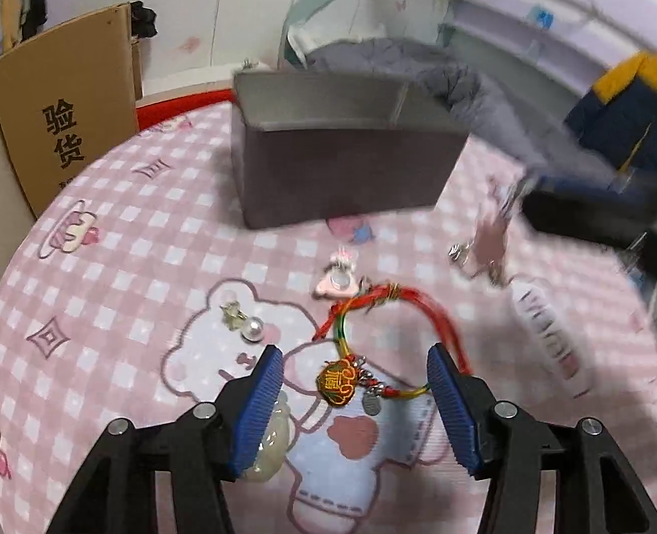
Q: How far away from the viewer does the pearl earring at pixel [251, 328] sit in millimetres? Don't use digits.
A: one hundred thirty-seven millimetres
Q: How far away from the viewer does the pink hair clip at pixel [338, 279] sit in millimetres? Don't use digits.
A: one hundred sixty-one millimetres
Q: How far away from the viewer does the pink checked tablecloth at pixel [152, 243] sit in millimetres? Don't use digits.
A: one hundred sixty-one millimetres
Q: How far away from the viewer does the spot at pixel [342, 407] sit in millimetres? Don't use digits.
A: one hundred twenty-four millimetres
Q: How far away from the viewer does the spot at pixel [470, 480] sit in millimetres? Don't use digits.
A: one hundred five millimetres
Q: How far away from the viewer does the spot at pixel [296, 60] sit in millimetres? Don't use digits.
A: one thousand two hundred eighty-five millimetres
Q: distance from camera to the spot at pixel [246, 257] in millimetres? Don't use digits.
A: one hundred sixty-six millimetres
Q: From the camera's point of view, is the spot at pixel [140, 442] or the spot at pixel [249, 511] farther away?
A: the spot at pixel [249, 511]
